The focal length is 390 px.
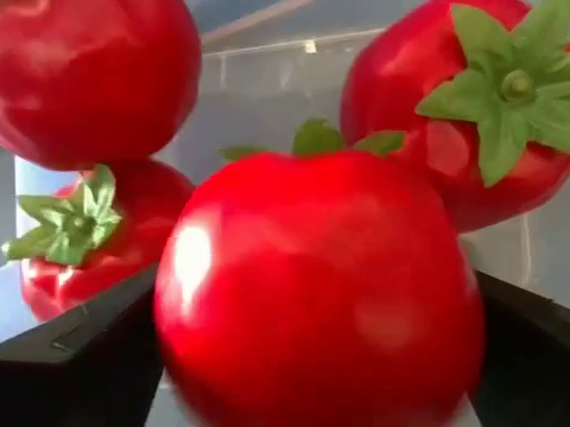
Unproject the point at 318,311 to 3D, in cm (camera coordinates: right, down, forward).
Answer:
(0.5, 1.6, 6.3)

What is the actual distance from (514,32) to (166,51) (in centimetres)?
9.4

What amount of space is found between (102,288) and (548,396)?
11.4 cm

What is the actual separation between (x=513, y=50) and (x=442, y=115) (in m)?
0.03

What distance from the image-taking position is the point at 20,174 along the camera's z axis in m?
0.20

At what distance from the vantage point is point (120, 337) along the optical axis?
71 mm

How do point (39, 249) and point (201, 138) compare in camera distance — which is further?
point (201, 138)

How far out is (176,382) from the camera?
0.07m

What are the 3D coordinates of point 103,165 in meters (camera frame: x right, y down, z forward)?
(-0.056, -0.015, 0.118)

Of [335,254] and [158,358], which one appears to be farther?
[158,358]

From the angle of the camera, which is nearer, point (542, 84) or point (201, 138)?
point (542, 84)

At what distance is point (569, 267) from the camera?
155 millimetres

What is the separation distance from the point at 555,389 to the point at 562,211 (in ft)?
0.38

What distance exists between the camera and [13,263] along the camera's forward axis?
0.666 ft

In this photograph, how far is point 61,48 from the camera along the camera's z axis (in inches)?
3.78

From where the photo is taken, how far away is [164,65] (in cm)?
10.7

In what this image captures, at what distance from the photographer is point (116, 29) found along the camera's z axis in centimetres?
9.8

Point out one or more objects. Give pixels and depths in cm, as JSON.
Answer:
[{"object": "red strawberry", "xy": [320, 297], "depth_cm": 6.3}]
